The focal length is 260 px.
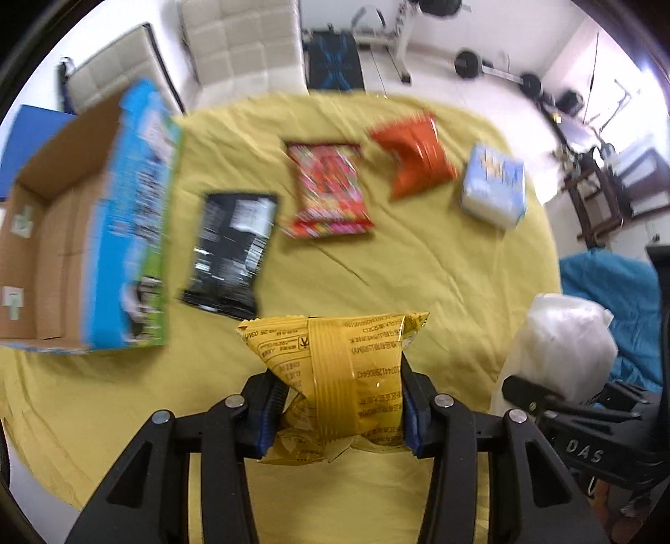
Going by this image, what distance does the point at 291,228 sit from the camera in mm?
219

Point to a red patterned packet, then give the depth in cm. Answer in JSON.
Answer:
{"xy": [329, 191], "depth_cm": 22.6}

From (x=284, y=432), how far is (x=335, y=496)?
0.606 ft

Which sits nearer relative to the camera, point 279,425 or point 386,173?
point 279,425

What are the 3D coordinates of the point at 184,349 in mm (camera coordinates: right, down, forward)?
(-144, 62, 205)

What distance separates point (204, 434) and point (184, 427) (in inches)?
0.52

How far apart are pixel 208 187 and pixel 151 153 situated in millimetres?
79

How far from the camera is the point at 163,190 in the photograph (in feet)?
0.709

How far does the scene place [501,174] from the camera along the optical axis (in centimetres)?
21.8

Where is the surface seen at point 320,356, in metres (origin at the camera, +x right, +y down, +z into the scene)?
(-0.006, 0.024, 0.084)

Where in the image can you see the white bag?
(561, 342)

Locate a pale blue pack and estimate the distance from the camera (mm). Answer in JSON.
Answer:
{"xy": [494, 186], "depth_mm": 215}

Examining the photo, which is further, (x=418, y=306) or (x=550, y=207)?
(x=550, y=207)

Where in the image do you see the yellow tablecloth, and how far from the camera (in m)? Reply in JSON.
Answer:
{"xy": [440, 268], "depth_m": 0.231}

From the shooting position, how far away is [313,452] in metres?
0.082

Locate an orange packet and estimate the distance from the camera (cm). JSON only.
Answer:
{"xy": [413, 157], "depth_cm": 21.3}

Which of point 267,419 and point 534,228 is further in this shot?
point 534,228

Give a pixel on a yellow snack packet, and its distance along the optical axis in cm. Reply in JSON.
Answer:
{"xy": [339, 372], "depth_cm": 8.0}

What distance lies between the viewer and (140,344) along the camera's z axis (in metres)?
0.170

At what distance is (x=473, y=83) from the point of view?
1304 millimetres

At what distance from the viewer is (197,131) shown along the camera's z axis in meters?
0.238

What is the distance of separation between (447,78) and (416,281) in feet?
6.378

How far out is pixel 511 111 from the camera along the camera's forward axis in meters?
1.272
